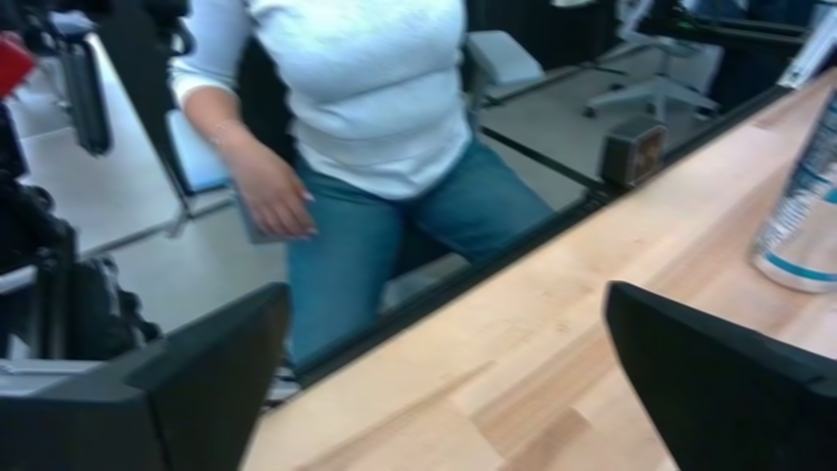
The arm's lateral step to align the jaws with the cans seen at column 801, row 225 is 8.5 inches to the right.
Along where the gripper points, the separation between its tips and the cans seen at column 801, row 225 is 5.5 inches.
